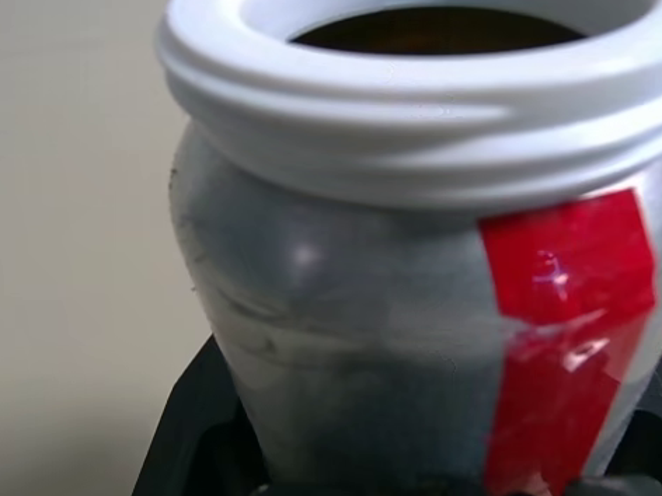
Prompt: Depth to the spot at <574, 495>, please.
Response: 2.3 inches

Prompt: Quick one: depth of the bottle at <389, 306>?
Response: 2.3 inches

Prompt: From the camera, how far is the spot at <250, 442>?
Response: 3.3 inches

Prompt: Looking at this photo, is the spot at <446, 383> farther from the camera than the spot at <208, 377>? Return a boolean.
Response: false

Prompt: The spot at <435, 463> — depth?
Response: 2.6 inches

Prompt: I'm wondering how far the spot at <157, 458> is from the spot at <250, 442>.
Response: 0.5 inches

